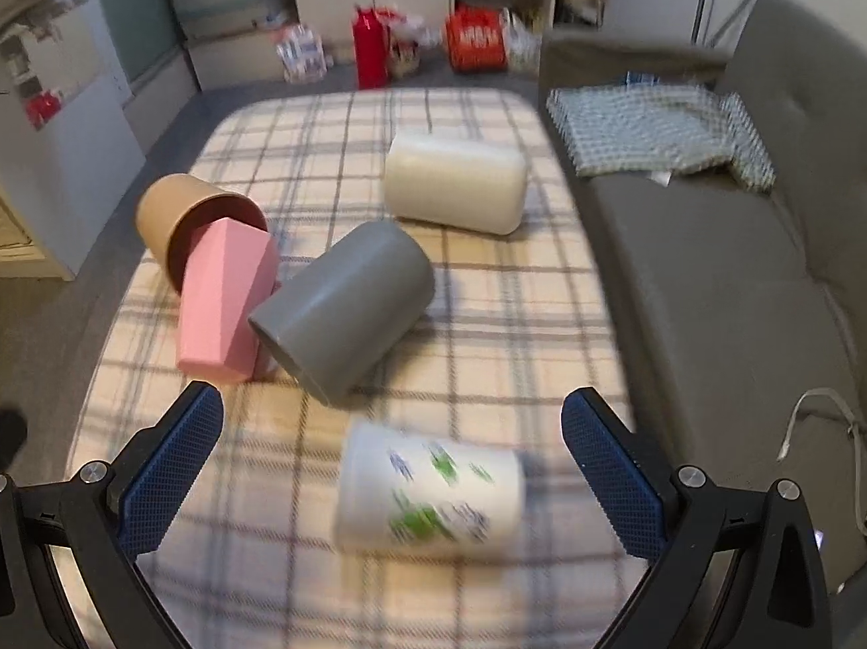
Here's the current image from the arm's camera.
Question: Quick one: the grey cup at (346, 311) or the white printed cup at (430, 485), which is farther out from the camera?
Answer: The grey cup

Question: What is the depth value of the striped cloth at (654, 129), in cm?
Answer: 70.4 centimeters

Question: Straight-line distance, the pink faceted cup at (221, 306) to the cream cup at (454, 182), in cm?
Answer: 17.6 centimeters

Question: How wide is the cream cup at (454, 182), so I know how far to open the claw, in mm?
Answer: 67 millimeters

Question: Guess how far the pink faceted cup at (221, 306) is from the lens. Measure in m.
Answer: 0.230 meters

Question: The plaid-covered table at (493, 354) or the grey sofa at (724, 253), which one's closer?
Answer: The plaid-covered table

